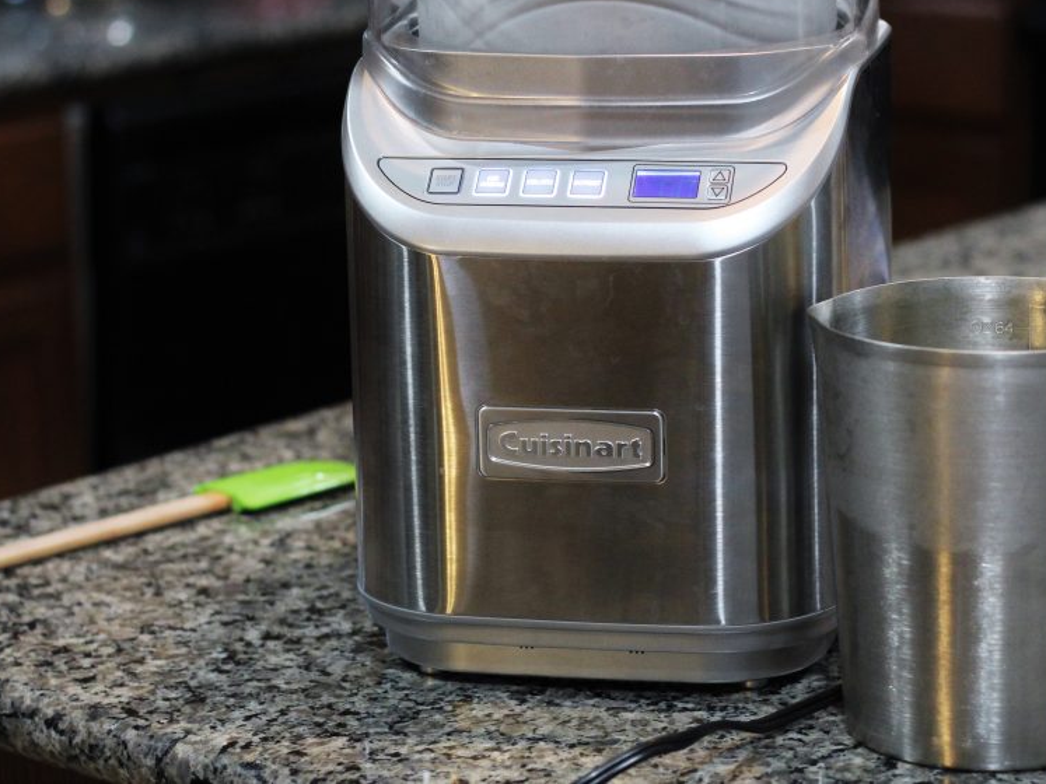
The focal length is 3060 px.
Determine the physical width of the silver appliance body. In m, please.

0.19

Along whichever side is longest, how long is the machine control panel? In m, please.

0.16

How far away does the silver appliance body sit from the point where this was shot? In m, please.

1.22

